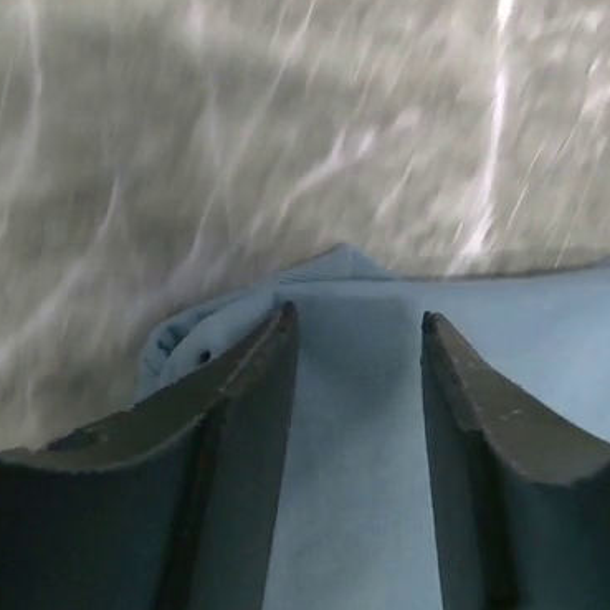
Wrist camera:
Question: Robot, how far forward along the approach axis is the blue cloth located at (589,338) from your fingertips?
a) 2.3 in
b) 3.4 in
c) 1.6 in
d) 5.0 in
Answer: c) 1.6 in

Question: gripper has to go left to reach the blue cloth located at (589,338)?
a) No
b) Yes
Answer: a) No

